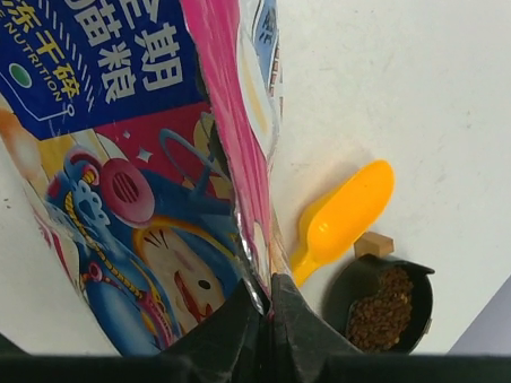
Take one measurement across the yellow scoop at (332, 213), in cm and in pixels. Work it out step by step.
Physical size ~ 6.0 cm
Edges: (319, 199), (357, 240)
Size in pixels = sqrt((357 - 319)**2 + (240 - 199)**2) = 56 px
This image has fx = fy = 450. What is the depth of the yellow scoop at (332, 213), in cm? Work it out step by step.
Distance = focal length * physical size / size in pixels = 450 * 6.0 / 56 = 48.2 cm
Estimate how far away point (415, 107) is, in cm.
51.5
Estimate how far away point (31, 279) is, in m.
0.359
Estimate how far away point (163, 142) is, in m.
0.165
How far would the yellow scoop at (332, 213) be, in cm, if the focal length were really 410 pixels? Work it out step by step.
Distance = focal length * physical size / size in pixels = 410 * 6.0 / 56 = 43.9 cm
